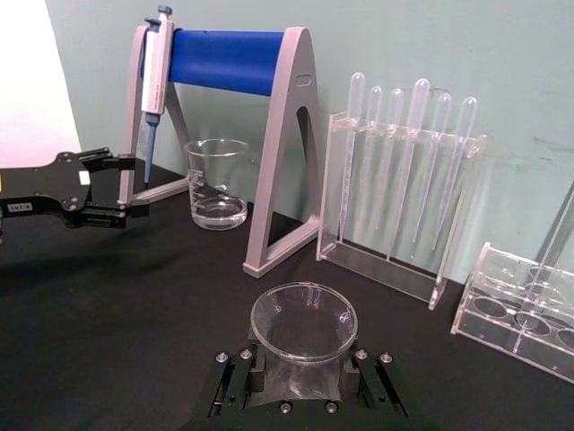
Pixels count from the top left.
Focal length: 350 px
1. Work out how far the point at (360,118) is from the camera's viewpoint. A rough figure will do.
The camera is 15 inches from the point at (360,118).
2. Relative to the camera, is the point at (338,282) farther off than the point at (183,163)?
No
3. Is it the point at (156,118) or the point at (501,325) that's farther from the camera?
The point at (156,118) is deeper.
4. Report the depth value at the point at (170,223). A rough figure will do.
It's about 21 inches away.
